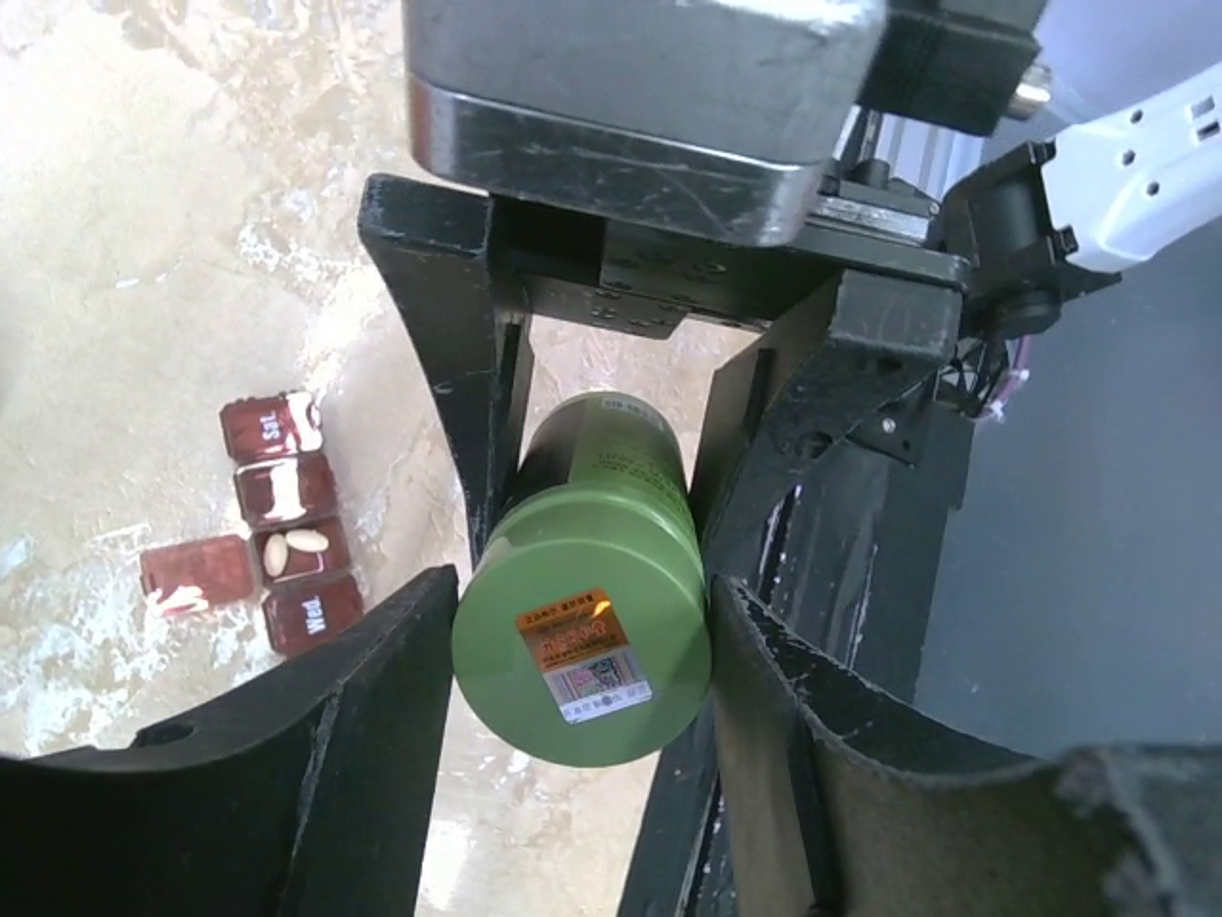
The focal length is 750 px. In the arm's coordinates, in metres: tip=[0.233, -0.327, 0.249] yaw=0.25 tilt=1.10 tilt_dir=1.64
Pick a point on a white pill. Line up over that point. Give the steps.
White pill: at (277, 545)
Going straight down, the gripper lands at: (582, 587)
Offset right in the image ≈ -0.072 m
Offset up in the image ≈ 0.028 m
Image right, in the arm's axes = (cos(yaw), sin(yaw)) = (cos(0.25), sin(0.25)) = (0.969, 0.247)
Image up, in the arm's axes = (-sin(yaw), cos(yaw)) = (-0.247, 0.969)
Move = offset right · image right + offset up · image up = -0.072 · (0.969, 0.247) + 0.028 · (-0.247, 0.969) = (-0.077, 0.009) m
New position = tip + move = (0.233, -0.327) + (-0.077, 0.009) = (0.156, -0.318) m
Distance to move = √((-0.077)² + 0.009²) = 0.078 m
Lined up before the move (within 0.02 m)? 0.078 ≥ 0.02, so no
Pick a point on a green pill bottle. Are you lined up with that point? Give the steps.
Green pill bottle: at (579, 625)
Going straight down, the gripper lands at: (582, 587)
Offset right in the image ≈ -0.003 m
Offset up in the image ≈ -0.008 m
Image right, in the arm's axes = (cos(yaw), sin(yaw)) = (cos(0.25), sin(0.25)) = (0.969, 0.247)
Image up, in the arm's axes = (-sin(yaw), cos(yaw)) = (-0.247, 0.969)
Move = offset right · image right + offset up · image up = -0.003 · (0.969, 0.247) + (-0.008) · (-0.247, 0.969) = (-0.001, -0.008) m
New position = tip + move = (0.233, -0.327) + (-0.001, -0.008) = (0.232, -0.335) m
Distance to move = √((-0.001)² + (-0.008)²) = 0.008 m
Lined up (within 0.02 m)? 0.008 < 0.02, so yes
